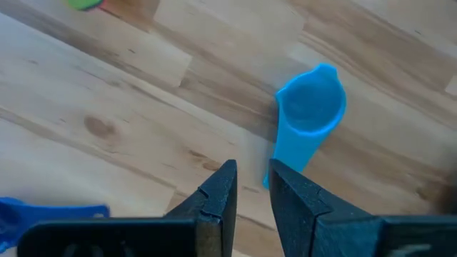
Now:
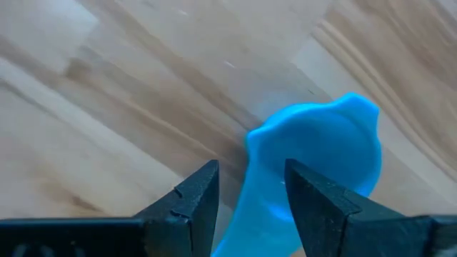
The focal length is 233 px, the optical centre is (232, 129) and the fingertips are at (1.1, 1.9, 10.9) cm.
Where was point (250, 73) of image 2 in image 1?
[268, 65]
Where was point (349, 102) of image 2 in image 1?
[320, 68]
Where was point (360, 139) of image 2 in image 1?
[331, 87]
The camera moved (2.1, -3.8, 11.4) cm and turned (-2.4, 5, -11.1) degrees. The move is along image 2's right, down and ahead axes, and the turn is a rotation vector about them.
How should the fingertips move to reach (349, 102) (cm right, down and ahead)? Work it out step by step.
Same point in image 1: (320, 68)
Lens distortion: small
With the camera's turn undone = (320, 68) rotated by (2.4, -5, 11.1) degrees = (309, 75)
Shift in x = 309 - 349 = -40 px
Pixels from centre = 309 - 232 = 77 px
Depth = (focal length * move right - pixels from centre * move ahead) / shift = (233 * 2.1 - 77 * 11.4) / (-40) = (489.3 - 877.8) / (-40) = -388.5 / (-40) = 9.7 cm
Right of the camera = (x - centre x) * depth / focal length = (349 - 232) * 9.7 / 233 = 4.9 cm
Down from the camera = (y - centre y) * depth / focal length = (102 - 129) * 9.7 / 233 = -1.1 cm
Offset = (right, down, depth) - fingertips = (4.9, -1.1, 9.7) - (1.1, 1.9, 10.9) = (3.8, -3.0, -1.2) cm
Would the fingertips close on that exact spot? no
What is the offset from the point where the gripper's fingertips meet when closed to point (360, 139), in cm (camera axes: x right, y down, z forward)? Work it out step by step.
Same point in image 1: (331, 87)
Lens distortion: small
With the camera's turn undone = (331, 87) rotated by (2.4, -5, 11.1) degrees = (315, 96)
Shift in x = 315 - 360 = -45 px
Pixels from centre = 315 - 232 = 83 px
Depth = (focal length * move right - pixels from centre * move ahead) / shift = (233 * 2.1 - 83 * 11.4) / (-45) = (489.3 - 946.2) / (-45) = -456.9 / (-45) = 10.2 cm
Right of the camera = (x - centre x) * depth / focal length = (360 - 232) * 10.2 / 233 = 5.6 cm
Down from the camera = (y - centre y) * depth / focal length = (139 - 129) * 10.2 / 233 = 0.4 cm
Offset = (right, down, depth) - fingertips = (5.6, 0.4, 10.2) - (1.1, 1.9, 10.9) = (4.5, -1.5, -0.7) cm
Would the fingertips close on that exact spot? maybe
